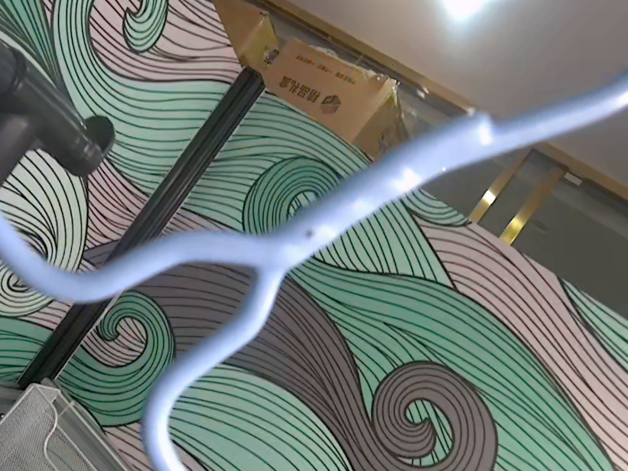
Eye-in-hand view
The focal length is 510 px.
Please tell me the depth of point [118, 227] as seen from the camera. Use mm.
approximately 715 mm
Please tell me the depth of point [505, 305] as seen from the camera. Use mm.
approximately 644 mm
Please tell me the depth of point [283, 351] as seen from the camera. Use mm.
approximately 665 mm
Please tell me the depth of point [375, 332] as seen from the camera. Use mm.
approximately 656 mm
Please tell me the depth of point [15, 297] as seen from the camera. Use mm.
approximately 611 mm
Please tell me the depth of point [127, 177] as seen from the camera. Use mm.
approximately 683 mm
